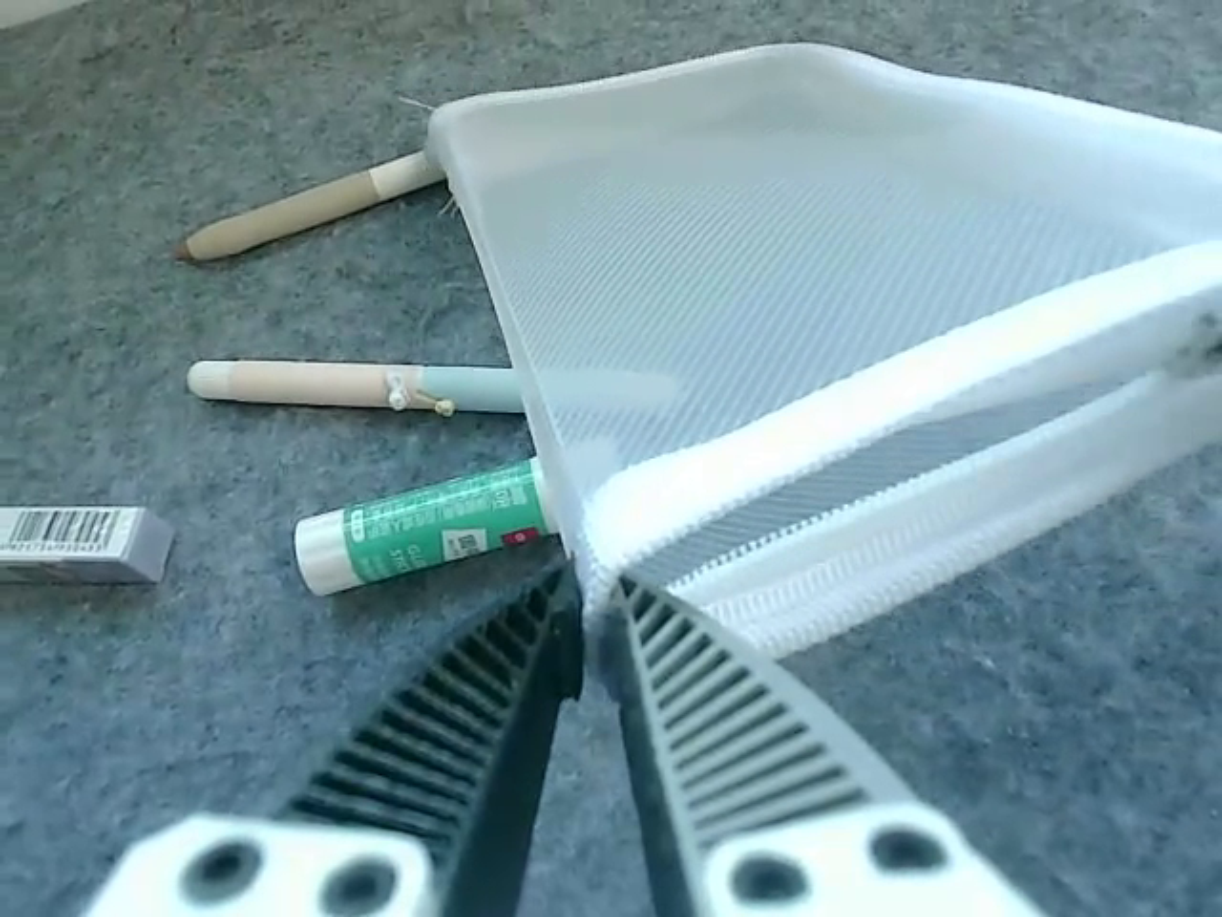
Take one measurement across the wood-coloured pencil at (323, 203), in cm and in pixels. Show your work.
Physical span ≈ 8.6 cm
Edges: (178, 255), (434, 165)
Apparent span = √((434 − 178)² + (255 − 165)²) = 271 px
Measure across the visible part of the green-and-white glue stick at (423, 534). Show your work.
Physical span ≈ 1.8 cm
Edges: (412, 491), (432, 567)
Apparent span = √((432 − 412)² + (567 − 491)²) = 79 px
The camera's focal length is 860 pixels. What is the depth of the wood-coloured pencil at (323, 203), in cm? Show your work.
Distance = focal length × physical span ÷ apparent span = 860 × 8.6 ÷ 271 = 27.3 cm
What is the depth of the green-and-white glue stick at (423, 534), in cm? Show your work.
Distance = focal length × physical span ÷ apparent span = 860 × 1.8 ÷ 79 = 19.6 cm
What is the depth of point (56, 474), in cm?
23.8
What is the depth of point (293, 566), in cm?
21.7
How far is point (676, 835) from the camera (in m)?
0.082
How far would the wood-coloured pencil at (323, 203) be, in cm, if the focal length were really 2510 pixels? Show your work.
Distance = focal length × physical span ÷ apparent span = 2510 × 8.6 ÷ 271 = 79.7 cm
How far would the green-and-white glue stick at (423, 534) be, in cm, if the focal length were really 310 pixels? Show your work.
Distance = focal length × physical span ÷ apparent span = 310 × 1.8 ÷ 79 = 7.1 cm
